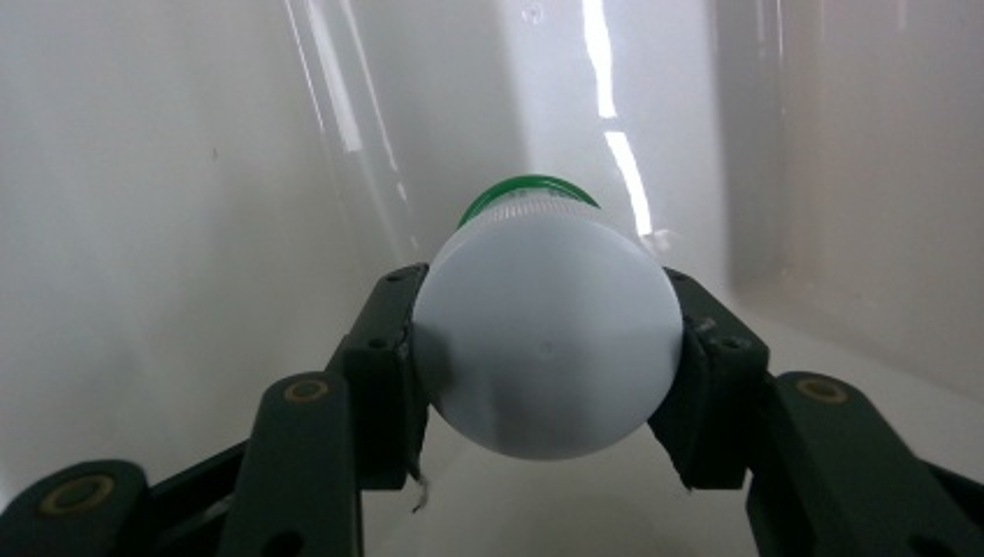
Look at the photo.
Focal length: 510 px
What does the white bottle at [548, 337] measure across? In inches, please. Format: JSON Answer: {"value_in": 1.7}
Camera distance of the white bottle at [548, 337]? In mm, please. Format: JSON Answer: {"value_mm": 80}
